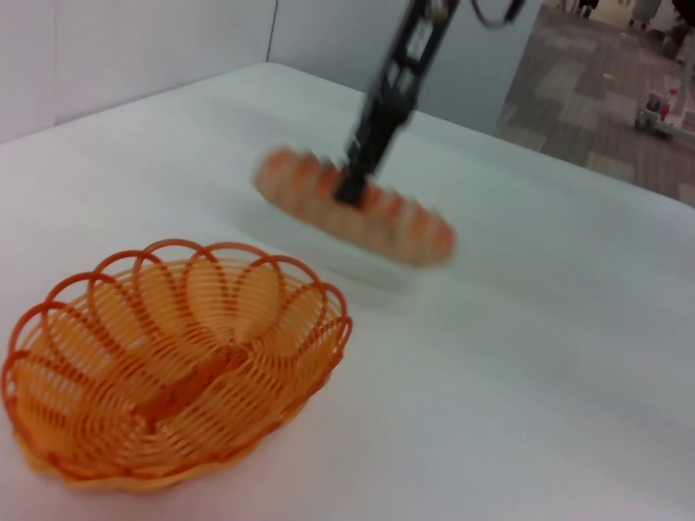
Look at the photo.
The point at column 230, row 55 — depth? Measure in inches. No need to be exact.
31 inches
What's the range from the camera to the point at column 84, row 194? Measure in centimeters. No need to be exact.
48 centimeters
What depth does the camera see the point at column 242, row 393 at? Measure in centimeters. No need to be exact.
33 centimeters
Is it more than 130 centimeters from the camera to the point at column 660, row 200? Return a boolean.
false
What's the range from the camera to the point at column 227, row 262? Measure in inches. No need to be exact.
15 inches
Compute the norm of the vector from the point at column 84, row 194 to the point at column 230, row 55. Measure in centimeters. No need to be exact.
37 centimeters
